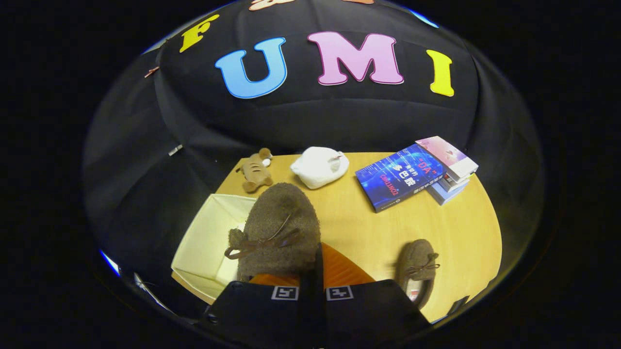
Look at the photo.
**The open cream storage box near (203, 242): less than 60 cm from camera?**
Yep.

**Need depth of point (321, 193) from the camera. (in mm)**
Depth: 535 mm.

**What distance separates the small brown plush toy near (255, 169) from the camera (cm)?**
It's roughly 60.5 cm from the lens.

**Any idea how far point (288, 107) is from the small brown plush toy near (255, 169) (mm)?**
Roughly 336 mm in a straight line.

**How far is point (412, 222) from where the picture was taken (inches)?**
Estimated at 15.0 in.

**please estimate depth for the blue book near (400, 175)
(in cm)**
It's about 44.3 cm away.

